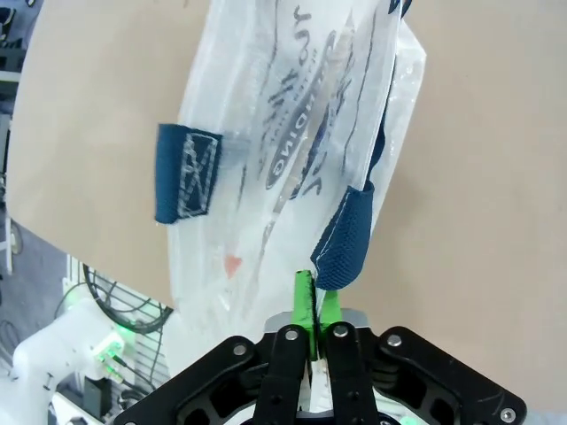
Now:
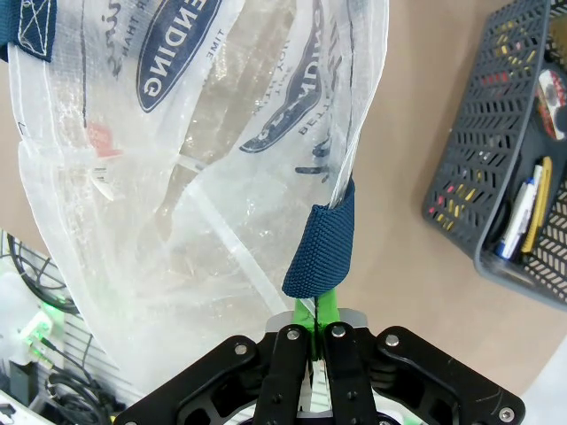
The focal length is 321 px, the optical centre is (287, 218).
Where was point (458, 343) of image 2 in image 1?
[500, 351]
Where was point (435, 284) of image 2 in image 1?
[465, 289]
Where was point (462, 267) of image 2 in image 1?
[493, 269]
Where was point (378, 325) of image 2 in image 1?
hidden
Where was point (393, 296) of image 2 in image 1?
[421, 302]
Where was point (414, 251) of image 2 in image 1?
[437, 256]
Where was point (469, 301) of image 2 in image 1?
[506, 305]
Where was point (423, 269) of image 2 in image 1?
[449, 274]
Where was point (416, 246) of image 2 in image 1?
[439, 250]
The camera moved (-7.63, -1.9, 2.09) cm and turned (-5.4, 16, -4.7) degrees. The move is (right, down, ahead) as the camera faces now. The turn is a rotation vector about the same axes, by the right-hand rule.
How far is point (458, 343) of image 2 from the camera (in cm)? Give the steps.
Match in image 1: (500, 351)
Lens distortion: too large to triangulate
Estimated depth ≈ 36.5 cm
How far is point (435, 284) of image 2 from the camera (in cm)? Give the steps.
Match in image 1: (465, 289)
Lens distortion: too large to triangulate
Estimated depth ≈ 34.7 cm
